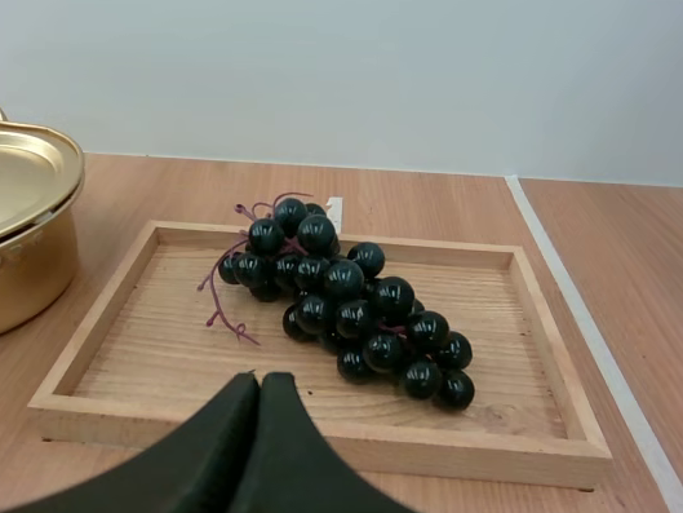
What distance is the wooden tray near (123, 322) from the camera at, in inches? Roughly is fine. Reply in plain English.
In this image, the depth of the wooden tray near (123, 322) is roughly 11 inches.

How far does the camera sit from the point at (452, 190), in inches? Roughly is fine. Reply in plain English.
The point at (452, 190) sits 18 inches from the camera.

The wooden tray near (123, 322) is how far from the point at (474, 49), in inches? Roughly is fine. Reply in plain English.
Between the point at (474, 49) and the wooden tray near (123, 322), the distance is 13 inches.

